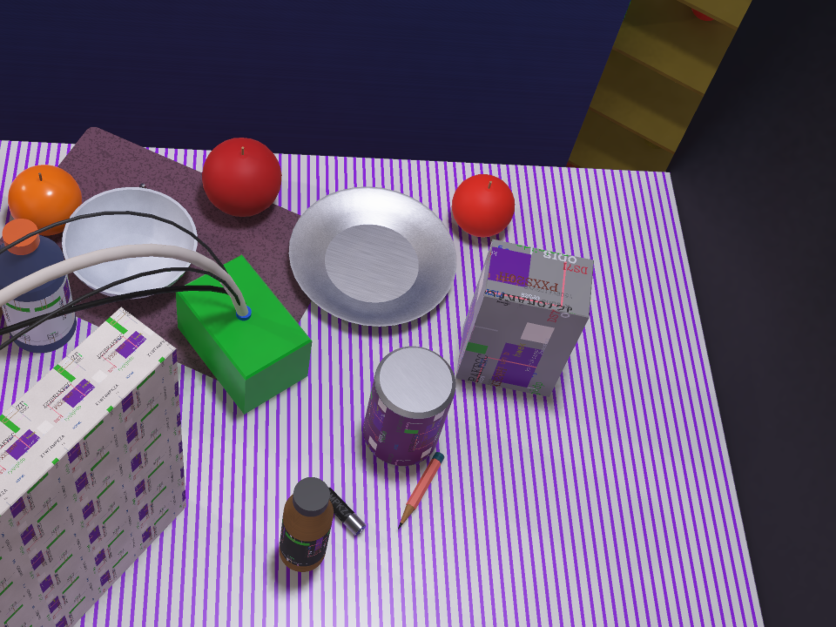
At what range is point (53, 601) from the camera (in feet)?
3.067

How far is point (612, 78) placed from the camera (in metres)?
2.280

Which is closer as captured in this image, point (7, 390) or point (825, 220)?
point (825, 220)

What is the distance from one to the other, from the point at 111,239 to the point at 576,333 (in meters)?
0.488

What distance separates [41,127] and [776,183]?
1.094 meters

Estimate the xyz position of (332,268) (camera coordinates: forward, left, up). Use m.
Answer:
(1.239, 0.090, 0.047)

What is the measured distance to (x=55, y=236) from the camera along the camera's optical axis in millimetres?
1216

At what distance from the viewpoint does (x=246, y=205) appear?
121.7 cm

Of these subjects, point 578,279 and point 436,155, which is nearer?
point 578,279

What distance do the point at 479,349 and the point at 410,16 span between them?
61.9 cm

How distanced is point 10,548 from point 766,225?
728 mm

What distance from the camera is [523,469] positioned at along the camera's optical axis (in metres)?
1.152

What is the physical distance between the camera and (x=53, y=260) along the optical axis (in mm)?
1061

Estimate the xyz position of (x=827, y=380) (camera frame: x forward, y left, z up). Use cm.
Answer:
(99.8, -34.6, -5.7)

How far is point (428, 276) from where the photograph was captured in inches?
49.00

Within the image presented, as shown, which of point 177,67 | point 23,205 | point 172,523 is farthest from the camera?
point 177,67

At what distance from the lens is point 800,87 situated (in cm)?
106.2
